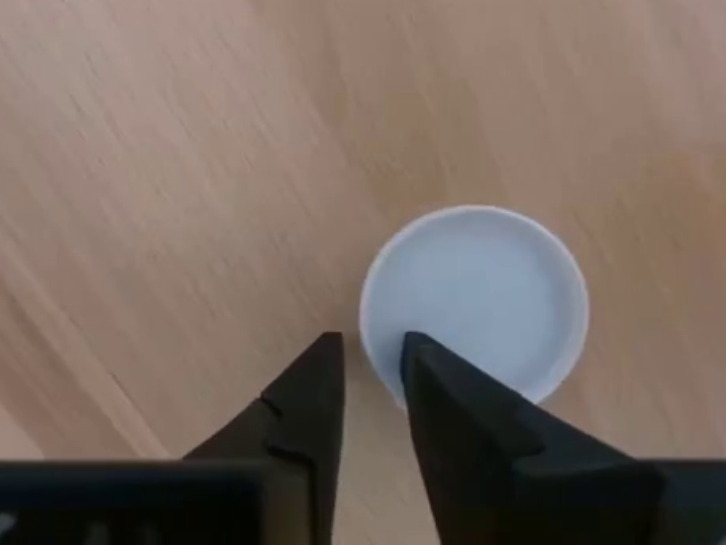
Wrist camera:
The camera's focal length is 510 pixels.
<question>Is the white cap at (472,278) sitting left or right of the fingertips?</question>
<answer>Right.</answer>
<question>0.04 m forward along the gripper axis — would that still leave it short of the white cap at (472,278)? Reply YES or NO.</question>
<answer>NO.</answer>
